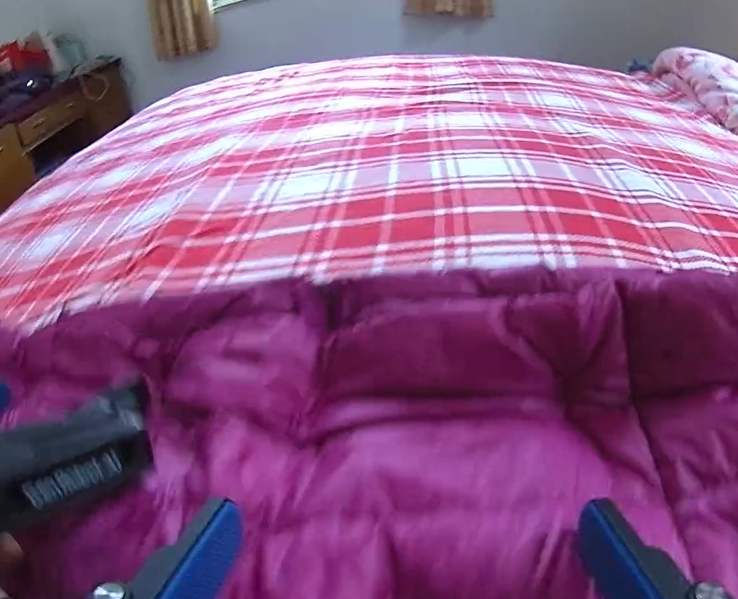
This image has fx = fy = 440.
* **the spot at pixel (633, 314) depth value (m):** 0.13
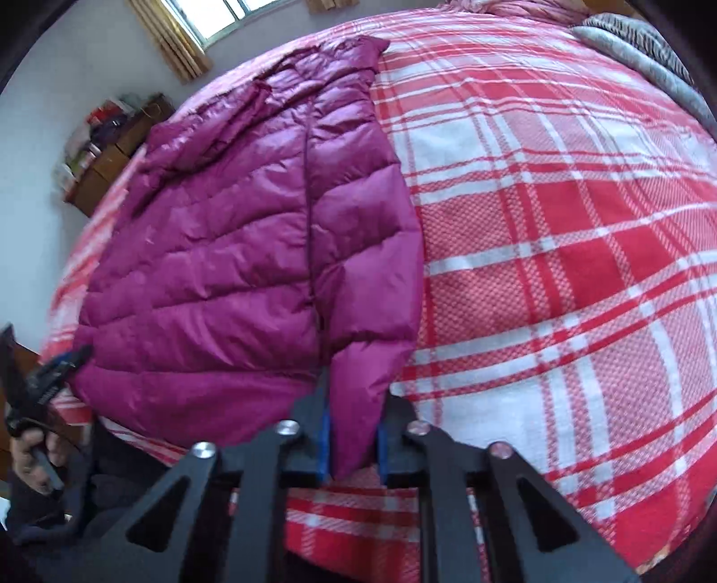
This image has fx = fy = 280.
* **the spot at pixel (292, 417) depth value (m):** 0.09
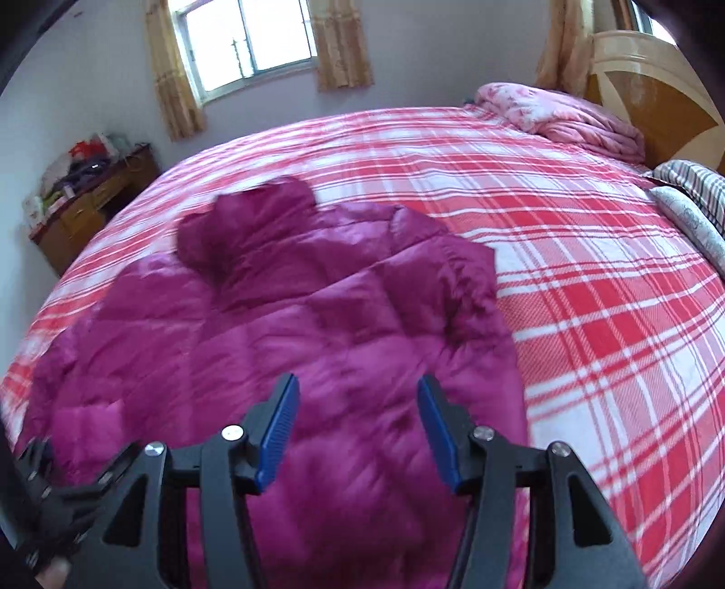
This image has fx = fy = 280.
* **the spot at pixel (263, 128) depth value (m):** 1.65
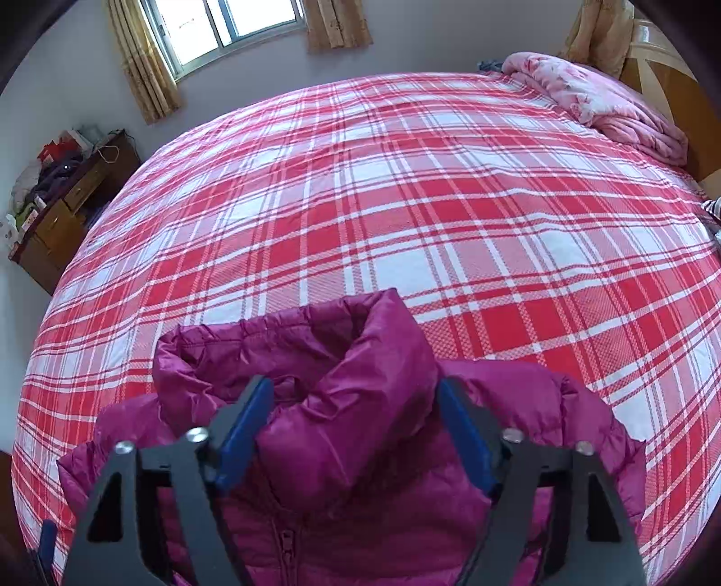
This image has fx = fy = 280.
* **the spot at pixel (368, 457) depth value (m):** 0.10
